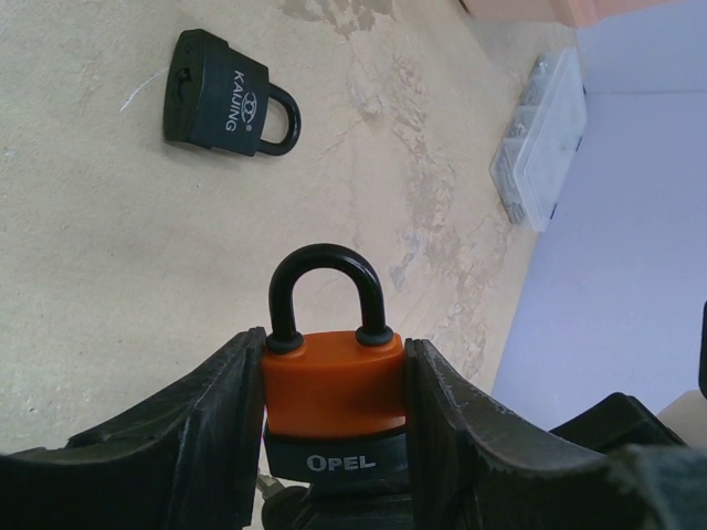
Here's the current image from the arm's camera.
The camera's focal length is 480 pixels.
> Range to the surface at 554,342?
73.2 cm
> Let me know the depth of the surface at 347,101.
35.7 cm
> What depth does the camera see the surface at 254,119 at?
26.6 cm
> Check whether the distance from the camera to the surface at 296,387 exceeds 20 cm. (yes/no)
No
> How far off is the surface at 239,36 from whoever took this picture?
27.8 cm
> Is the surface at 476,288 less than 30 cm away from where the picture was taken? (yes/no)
No
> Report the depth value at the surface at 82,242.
23.4 cm
